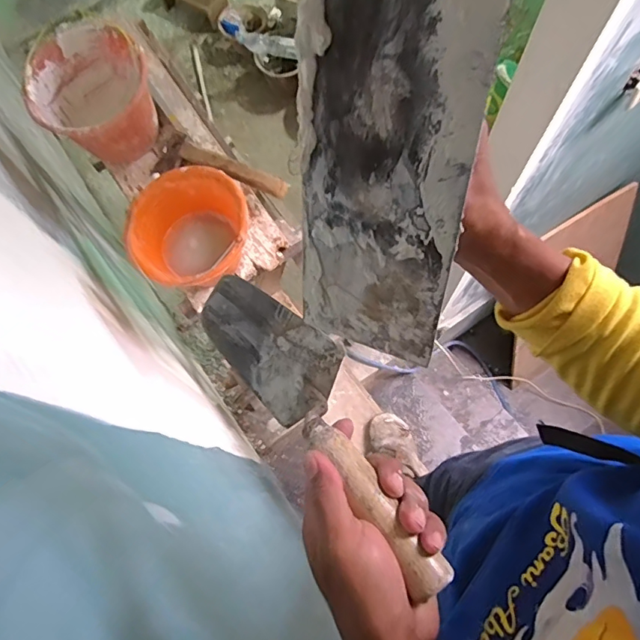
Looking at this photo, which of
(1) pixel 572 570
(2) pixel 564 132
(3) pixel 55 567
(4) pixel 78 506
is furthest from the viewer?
(2) pixel 564 132

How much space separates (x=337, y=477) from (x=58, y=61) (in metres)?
1.221

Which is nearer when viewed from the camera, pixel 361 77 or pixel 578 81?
pixel 361 77

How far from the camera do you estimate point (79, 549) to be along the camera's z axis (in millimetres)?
429

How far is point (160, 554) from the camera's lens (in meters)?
0.590

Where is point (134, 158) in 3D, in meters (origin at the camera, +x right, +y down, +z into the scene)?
(-0.452, -0.394, 1.210)

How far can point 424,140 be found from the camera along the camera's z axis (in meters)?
0.275

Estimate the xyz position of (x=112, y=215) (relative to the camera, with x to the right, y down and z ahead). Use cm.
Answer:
(-106.1, -53.2, 253.9)

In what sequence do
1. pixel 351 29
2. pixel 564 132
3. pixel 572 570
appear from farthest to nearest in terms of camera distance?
pixel 564 132 > pixel 572 570 > pixel 351 29

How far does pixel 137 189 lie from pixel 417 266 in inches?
42.03

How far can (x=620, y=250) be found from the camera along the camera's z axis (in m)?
2.205

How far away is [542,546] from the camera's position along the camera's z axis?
1.135 feet

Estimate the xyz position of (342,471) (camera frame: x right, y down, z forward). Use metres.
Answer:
(0.016, 0.106, 0.341)

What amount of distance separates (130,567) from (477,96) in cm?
52.3

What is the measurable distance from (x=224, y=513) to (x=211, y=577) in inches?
10.60

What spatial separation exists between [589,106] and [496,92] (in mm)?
1286

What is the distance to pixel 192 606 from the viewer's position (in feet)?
1.926

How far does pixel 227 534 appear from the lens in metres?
0.918

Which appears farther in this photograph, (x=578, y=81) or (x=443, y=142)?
(x=578, y=81)

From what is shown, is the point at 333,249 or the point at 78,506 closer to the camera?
the point at 333,249

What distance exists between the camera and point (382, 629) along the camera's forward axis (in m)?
0.289

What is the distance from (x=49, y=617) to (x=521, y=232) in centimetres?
43.0

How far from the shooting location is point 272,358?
0.429m
